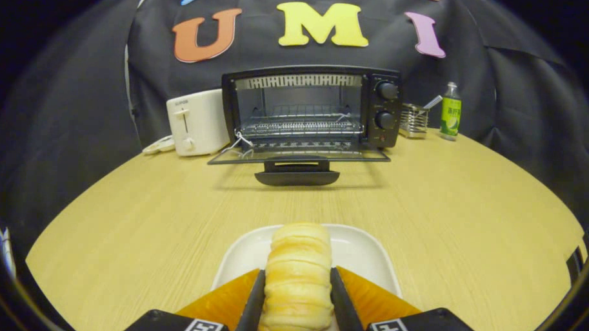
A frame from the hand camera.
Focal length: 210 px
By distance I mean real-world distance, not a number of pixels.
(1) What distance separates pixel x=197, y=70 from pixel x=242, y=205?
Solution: Approximately 29.2 inches.
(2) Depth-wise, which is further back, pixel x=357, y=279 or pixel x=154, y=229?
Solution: Pixel x=154, y=229.
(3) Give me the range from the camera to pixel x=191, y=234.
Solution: Approximately 8.1 inches.
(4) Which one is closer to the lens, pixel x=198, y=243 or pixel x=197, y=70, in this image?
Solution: Pixel x=198, y=243.
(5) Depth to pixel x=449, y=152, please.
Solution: Approximately 15.9 inches.
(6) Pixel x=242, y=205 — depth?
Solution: Approximately 10.0 inches.
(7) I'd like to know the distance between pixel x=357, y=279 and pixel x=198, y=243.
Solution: Approximately 6.5 inches.
